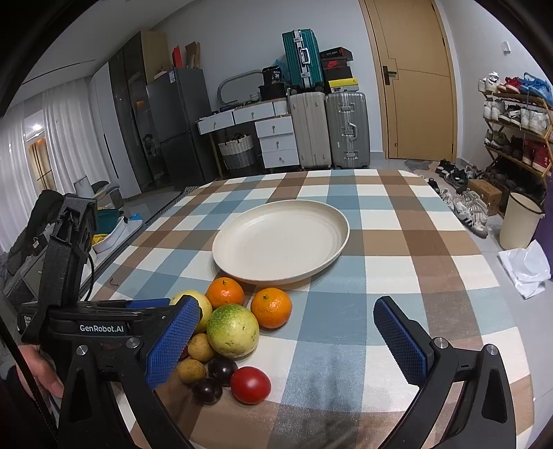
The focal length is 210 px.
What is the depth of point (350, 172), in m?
0.544
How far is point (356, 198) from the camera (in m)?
0.402
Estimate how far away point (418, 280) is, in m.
0.210
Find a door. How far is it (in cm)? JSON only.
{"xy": [415, 79], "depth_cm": 161.6}
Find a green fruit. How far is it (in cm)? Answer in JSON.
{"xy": [233, 330], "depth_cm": 15.4}
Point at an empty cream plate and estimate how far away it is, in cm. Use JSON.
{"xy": [280, 242], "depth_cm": 32.0}
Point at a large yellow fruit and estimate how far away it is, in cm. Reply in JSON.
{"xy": [207, 304], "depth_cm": 19.7}
